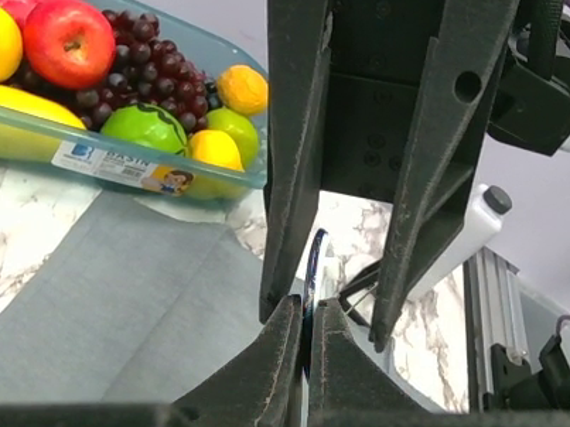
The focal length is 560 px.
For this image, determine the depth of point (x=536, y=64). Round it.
26 cm
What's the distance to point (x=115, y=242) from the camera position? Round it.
53 cm
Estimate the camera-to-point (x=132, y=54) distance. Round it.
58 cm
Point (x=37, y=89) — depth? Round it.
53 cm
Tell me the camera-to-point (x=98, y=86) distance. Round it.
57 cm
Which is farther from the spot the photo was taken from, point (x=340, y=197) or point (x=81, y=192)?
point (x=340, y=197)
